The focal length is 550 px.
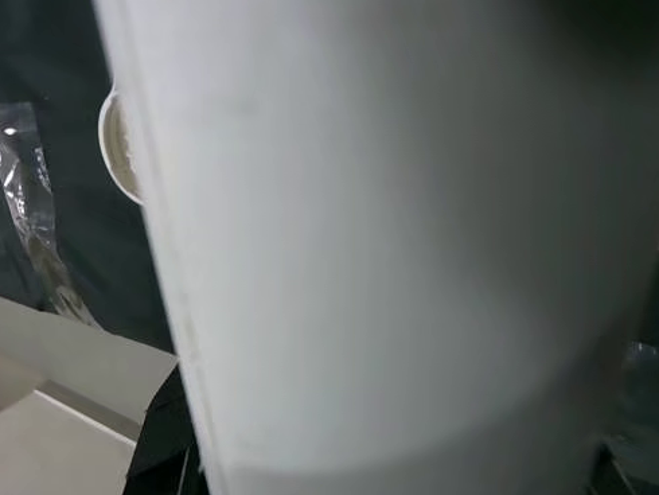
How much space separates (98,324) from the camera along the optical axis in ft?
1.315

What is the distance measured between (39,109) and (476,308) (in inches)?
13.81

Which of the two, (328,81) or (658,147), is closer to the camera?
(328,81)

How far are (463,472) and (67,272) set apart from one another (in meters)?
0.392

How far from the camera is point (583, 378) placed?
0.211 ft

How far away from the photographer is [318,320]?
0.169ft

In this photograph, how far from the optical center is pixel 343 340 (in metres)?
0.052

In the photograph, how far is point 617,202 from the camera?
6.3 cm

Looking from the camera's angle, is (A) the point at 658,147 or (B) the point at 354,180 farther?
(A) the point at 658,147

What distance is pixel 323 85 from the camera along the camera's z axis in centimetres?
4.4

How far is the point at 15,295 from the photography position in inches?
18.48

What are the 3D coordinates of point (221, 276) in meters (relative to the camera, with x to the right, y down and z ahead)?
(-0.010, 0.003, 0.052)

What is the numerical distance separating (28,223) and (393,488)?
41.1 centimetres

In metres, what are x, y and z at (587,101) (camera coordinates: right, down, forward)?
(0.024, -0.013, 0.051)

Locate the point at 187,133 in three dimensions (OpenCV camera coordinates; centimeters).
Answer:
(-1.3, -1.0, 4.8)

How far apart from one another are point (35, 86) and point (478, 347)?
1.143 feet

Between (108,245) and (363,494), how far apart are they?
12.85 inches

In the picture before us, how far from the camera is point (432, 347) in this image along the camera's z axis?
0.174 ft

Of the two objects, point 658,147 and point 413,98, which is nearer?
point 413,98

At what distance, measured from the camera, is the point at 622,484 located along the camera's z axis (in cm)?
7.1
